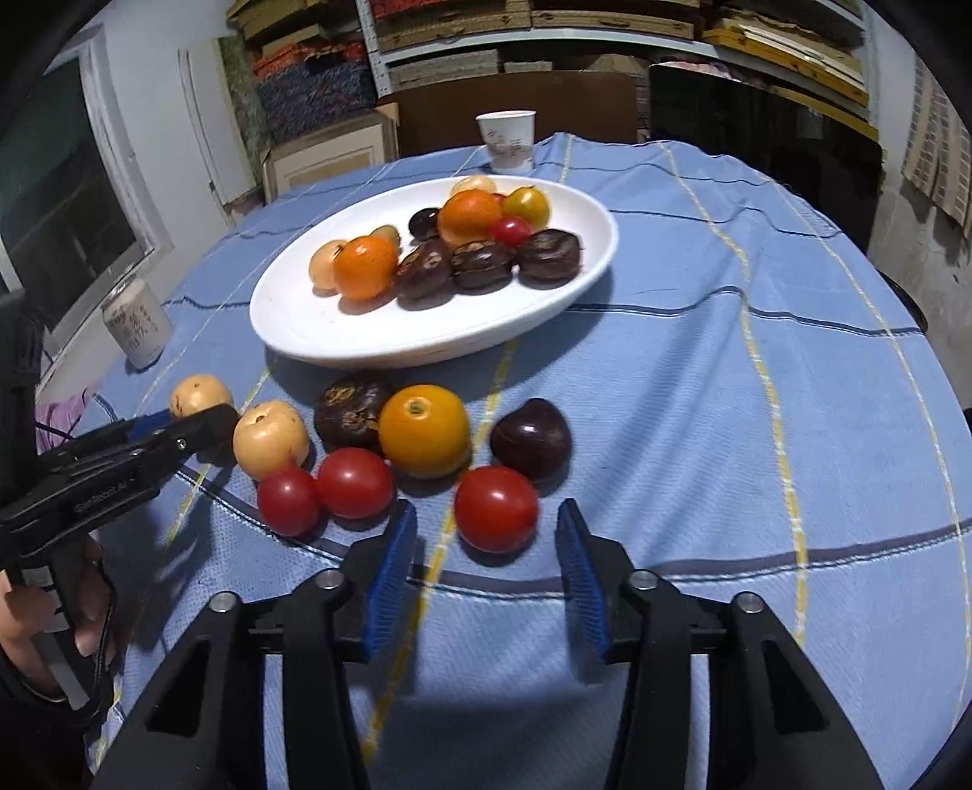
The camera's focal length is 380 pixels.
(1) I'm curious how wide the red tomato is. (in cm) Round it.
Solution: 3
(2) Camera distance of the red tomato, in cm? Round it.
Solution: 12
